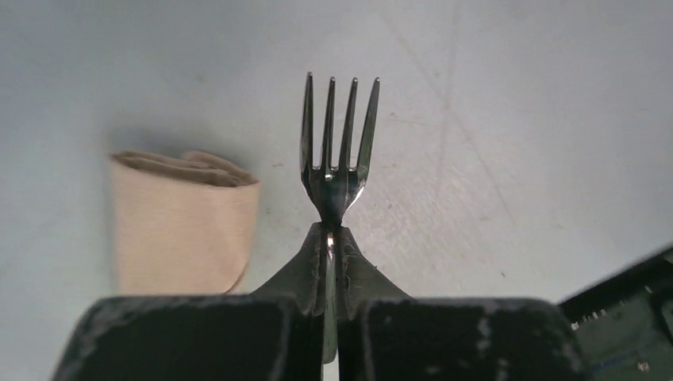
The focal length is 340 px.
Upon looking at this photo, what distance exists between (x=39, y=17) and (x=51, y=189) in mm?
118

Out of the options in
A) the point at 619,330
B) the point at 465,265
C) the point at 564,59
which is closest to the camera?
the point at 564,59

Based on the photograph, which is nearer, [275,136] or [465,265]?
[275,136]

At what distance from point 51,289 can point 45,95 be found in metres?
0.164

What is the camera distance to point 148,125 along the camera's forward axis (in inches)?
9.32

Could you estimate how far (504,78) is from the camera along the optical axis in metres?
0.229

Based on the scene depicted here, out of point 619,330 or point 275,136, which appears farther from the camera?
point 619,330

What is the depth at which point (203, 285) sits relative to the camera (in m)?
0.260

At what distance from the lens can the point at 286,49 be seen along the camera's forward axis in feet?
0.723

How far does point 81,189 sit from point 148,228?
0.222 ft

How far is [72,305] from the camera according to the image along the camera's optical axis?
11.49 inches

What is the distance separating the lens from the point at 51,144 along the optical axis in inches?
9.45

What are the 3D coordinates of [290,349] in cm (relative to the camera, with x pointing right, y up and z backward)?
(-0.6, -1.9, -4.0)

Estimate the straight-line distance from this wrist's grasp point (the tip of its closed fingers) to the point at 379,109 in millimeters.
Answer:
118

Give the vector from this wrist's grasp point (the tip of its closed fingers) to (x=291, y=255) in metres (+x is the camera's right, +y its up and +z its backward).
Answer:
(-0.036, -0.034, -0.128)

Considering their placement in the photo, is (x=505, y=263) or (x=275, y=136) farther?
(x=505, y=263)

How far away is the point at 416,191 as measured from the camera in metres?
0.258

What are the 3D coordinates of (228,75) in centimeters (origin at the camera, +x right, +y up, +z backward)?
(-7.3, 7.8, -22.5)

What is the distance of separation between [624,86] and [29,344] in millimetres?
525

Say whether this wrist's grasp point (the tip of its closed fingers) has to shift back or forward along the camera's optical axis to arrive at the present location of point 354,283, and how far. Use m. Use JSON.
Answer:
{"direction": "back", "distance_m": 0.067}

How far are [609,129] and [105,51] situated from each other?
0.350m

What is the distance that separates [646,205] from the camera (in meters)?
0.267

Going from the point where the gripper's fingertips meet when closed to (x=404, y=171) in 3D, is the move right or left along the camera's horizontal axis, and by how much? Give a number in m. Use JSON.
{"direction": "right", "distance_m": 0.050}

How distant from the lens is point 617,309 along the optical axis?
30.1 cm

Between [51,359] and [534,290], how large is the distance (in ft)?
1.452

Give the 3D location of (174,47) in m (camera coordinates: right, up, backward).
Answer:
(-0.105, 0.093, -0.219)

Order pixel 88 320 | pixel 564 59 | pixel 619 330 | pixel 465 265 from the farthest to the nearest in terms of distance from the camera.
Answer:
pixel 619 330 → pixel 465 265 → pixel 564 59 → pixel 88 320
